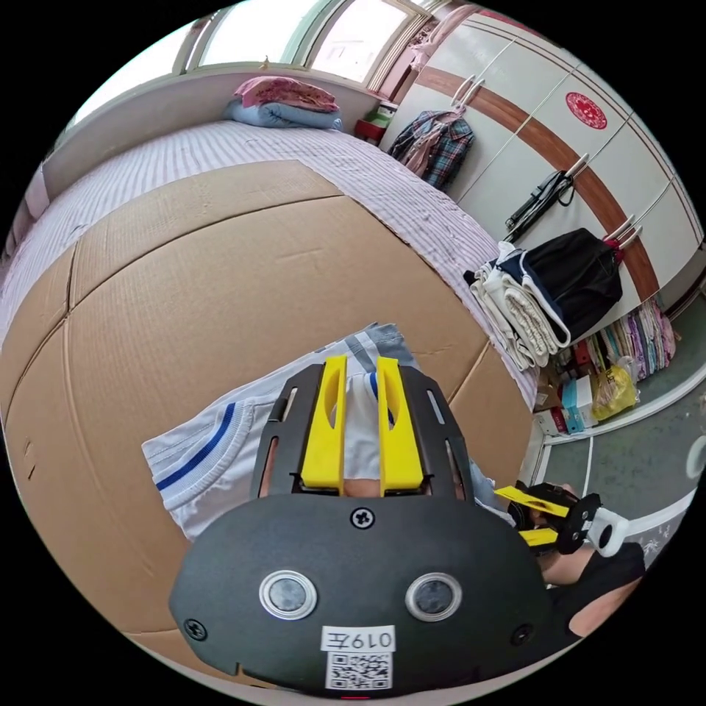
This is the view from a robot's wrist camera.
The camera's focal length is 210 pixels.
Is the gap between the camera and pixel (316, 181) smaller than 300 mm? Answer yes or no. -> No.
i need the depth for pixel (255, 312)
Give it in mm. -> Roughly 287 mm.
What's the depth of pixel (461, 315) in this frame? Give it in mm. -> Somewhere near 455 mm.
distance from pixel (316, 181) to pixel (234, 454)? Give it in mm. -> My estimate is 733 mm.
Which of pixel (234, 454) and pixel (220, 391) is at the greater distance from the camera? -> Farther: pixel (220, 391)
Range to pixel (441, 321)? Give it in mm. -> It's 419 mm away.
